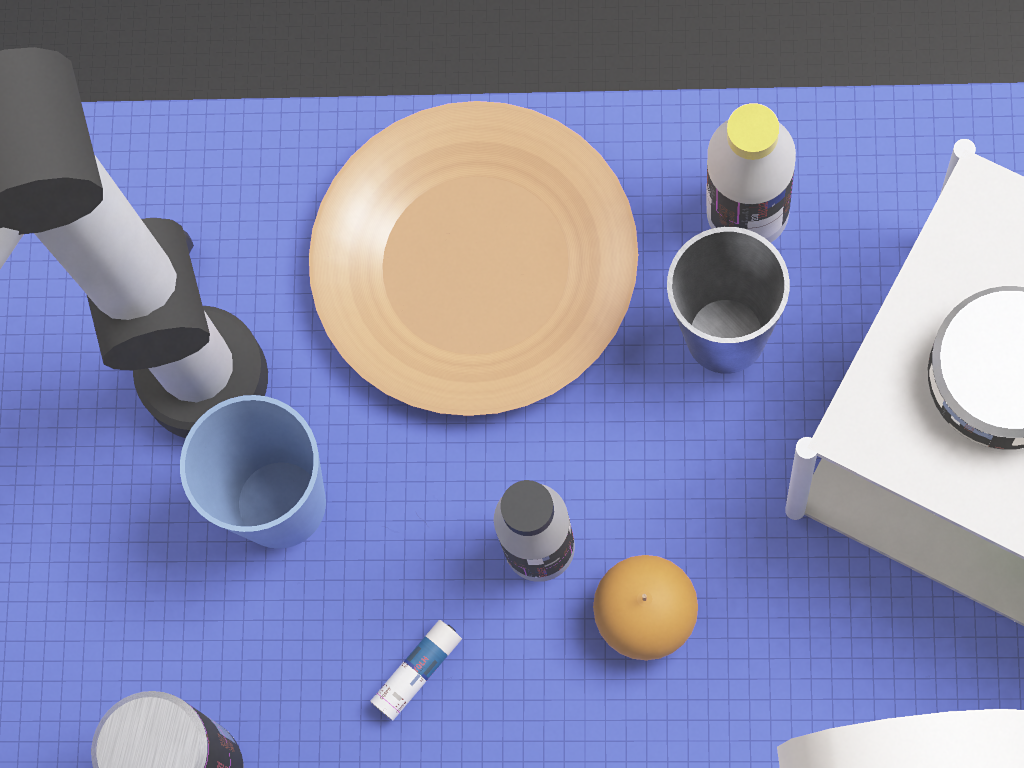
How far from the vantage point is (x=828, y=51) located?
2.27 metres

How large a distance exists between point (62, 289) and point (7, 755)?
11.77 inches

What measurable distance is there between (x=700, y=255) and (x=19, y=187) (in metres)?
0.49

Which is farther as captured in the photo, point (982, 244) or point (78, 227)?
point (982, 244)

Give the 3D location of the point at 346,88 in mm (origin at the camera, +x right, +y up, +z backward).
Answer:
(-158, 282, -2298)

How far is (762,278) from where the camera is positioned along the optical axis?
145.4 cm

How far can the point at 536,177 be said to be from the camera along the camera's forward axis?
1537mm

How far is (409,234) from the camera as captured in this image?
153.7 cm

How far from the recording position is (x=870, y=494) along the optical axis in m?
1.47

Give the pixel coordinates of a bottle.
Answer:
(534,531)

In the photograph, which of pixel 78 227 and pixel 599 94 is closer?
pixel 78 227

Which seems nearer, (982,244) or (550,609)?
(982,244)

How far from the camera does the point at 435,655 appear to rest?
145.1cm

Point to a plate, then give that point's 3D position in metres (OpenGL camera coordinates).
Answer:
(473,258), at (-0.024, 0.080, -1.530)

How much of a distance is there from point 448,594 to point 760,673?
0.20 meters

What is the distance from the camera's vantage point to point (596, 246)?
1.52m

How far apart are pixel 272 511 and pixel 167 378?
0.382 feet

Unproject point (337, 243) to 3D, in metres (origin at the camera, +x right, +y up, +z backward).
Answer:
(-0.111, 0.089, -1.526)

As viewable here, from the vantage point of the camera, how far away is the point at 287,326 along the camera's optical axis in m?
1.53
